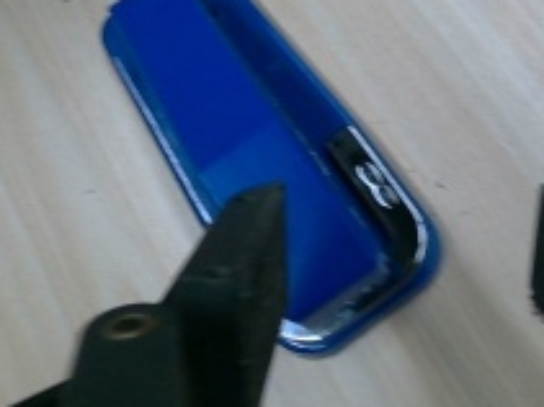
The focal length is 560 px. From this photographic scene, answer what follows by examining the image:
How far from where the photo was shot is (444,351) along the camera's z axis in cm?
15.7

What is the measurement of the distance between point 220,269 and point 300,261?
0.082 m

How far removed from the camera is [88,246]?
0.195 metres

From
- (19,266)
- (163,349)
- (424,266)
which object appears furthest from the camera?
(19,266)

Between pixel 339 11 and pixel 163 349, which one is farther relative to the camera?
pixel 339 11

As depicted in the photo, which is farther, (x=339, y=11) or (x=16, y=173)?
(x=16, y=173)

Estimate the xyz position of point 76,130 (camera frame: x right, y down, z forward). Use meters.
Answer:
(-0.066, -0.025, 0.205)

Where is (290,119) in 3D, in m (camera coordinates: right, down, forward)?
(0.006, -0.025, 0.170)

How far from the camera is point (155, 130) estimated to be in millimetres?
185

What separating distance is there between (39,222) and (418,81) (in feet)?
0.441

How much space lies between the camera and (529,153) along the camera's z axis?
16.1 cm

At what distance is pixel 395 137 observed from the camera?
0.174 m

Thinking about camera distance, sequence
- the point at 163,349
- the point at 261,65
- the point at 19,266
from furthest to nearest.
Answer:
1. the point at 19,266
2. the point at 261,65
3. the point at 163,349

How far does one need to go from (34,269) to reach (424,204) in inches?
5.07

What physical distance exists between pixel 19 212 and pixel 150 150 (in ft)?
0.163

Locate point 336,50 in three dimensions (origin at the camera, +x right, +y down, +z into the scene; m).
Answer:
(0.022, -0.051, 0.185)

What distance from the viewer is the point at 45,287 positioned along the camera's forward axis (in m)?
0.197

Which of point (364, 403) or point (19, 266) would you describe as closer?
point (364, 403)

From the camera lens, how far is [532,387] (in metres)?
0.149

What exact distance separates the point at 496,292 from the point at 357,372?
47mm

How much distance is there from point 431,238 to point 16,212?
13.9 centimetres

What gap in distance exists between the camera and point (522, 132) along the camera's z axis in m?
0.163

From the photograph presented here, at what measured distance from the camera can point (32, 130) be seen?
210 mm
